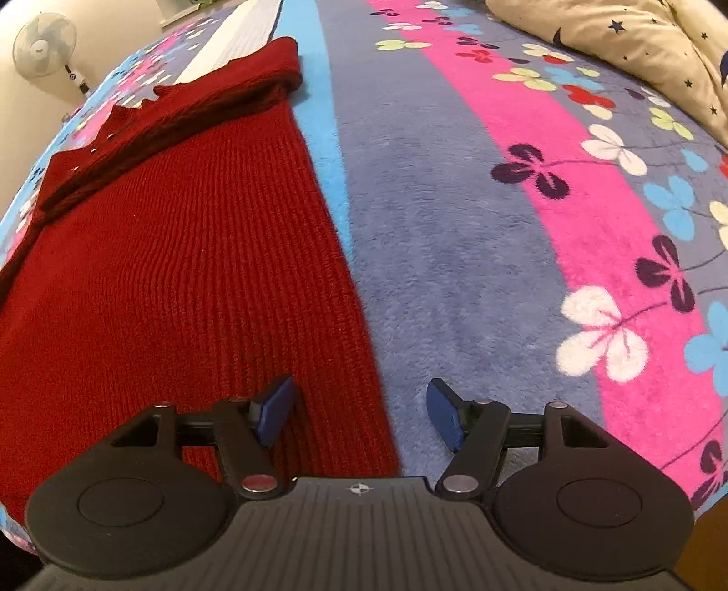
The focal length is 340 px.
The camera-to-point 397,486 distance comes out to 0.06 metres.
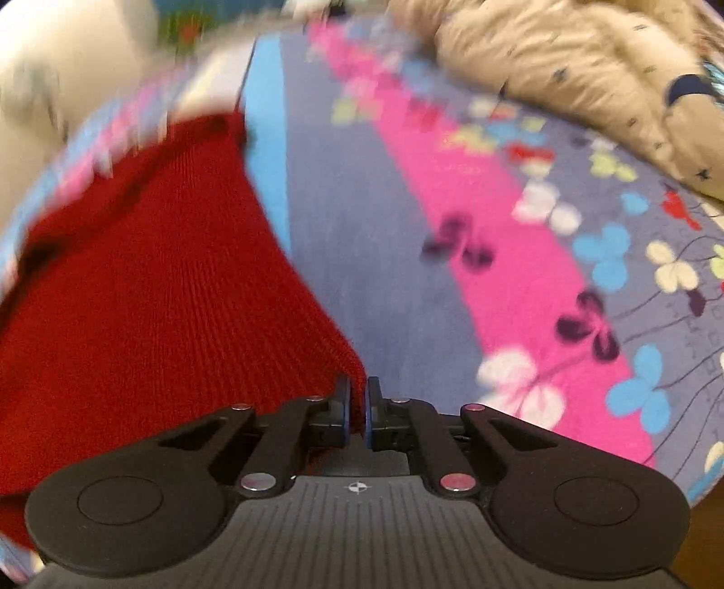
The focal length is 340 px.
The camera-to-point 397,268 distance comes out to 0.26 metres.
